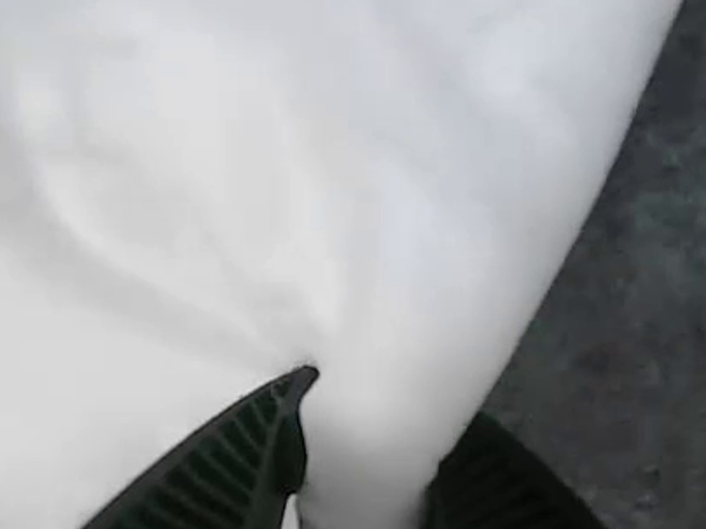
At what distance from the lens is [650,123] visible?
0.136m

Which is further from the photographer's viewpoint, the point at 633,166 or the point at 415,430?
the point at 633,166

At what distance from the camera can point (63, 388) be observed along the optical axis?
0.147 meters

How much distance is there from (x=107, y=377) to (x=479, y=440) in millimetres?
72

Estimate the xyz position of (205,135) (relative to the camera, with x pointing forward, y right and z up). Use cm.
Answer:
(13.1, -2.4, 2.1)

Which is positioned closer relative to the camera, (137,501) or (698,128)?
(137,501)

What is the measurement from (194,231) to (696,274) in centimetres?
9.3

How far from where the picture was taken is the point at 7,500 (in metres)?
0.153

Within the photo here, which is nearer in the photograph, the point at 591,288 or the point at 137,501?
the point at 137,501

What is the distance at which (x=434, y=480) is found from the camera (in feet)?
0.350

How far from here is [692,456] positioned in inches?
6.41

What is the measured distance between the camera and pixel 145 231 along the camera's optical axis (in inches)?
5.41

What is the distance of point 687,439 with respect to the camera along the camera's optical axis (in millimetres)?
161

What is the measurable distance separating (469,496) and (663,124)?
0.250 ft

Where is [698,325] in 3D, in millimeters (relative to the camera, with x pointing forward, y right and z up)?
(151, 68, -12)

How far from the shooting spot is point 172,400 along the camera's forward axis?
0.480ft

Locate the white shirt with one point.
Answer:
(175,121)

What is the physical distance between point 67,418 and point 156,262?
3.5cm
